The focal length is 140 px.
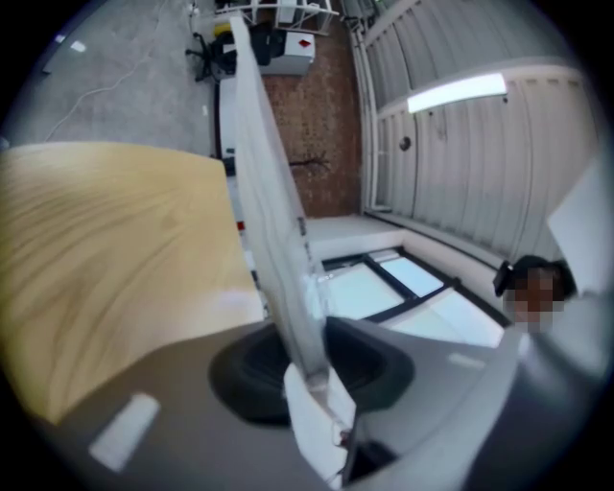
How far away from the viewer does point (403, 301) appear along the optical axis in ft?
3.735

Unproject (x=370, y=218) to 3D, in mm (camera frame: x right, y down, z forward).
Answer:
(1204, -551, 2645)

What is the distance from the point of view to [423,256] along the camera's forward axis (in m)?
1.651

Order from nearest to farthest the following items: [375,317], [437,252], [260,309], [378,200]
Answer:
[260,309]
[375,317]
[437,252]
[378,200]

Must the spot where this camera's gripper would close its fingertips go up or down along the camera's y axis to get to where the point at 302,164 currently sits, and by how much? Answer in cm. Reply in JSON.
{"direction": "up", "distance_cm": 132.4}

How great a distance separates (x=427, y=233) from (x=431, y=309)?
108.7 centimetres

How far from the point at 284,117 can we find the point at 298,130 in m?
0.336

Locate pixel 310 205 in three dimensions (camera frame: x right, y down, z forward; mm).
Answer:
(31, -753, 2597)

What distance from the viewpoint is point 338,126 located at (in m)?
2.142

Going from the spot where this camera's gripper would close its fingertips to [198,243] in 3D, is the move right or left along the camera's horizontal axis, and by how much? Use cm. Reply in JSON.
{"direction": "left", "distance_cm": 19.0}

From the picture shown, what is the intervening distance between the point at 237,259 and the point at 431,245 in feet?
6.865

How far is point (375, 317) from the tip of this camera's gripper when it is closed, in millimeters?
1069

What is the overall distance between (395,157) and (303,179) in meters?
1.691

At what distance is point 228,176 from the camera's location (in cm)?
200.5

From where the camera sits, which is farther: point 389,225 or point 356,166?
point 356,166

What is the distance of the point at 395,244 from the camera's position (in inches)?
77.15

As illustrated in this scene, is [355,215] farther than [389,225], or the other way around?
[355,215]

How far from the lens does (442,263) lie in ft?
4.491

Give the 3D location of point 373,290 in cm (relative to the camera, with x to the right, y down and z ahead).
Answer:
(68.0, 45.8, 140.4)

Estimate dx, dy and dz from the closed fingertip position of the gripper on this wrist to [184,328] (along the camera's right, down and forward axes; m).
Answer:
(-0.149, 0.040, 0.011)

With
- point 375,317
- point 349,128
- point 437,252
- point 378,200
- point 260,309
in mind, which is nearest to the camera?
point 260,309

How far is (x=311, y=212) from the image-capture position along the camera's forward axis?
8.696 feet

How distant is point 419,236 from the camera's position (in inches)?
66.05

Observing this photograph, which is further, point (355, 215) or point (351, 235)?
point (355, 215)

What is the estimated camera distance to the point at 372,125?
188.5 cm

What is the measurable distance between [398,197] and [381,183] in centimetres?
53.9

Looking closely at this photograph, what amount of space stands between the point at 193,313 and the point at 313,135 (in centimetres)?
283.1
